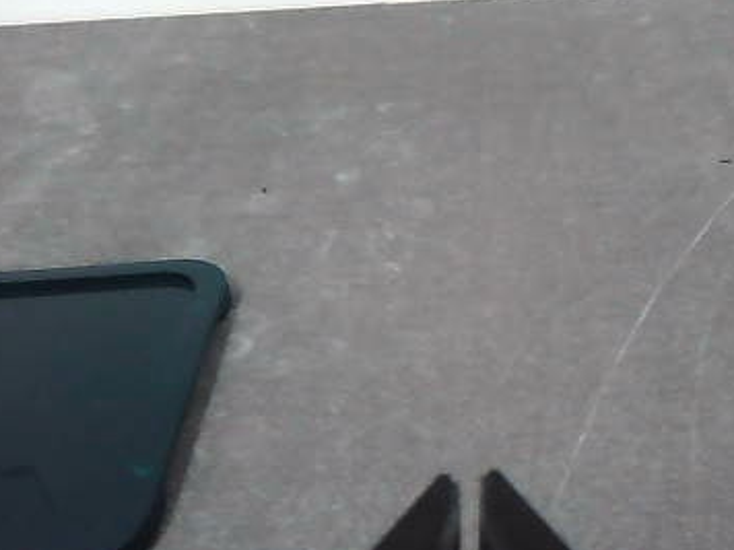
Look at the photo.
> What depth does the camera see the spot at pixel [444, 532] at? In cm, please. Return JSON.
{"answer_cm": 10}
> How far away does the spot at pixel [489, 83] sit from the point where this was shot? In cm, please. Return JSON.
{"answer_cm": 55}
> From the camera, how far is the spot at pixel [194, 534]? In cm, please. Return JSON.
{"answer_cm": 28}
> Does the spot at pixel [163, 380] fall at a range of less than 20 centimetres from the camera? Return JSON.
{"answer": false}
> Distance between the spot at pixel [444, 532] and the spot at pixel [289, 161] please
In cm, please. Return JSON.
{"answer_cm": 40}
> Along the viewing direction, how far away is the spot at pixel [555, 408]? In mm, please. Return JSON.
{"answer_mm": 306}
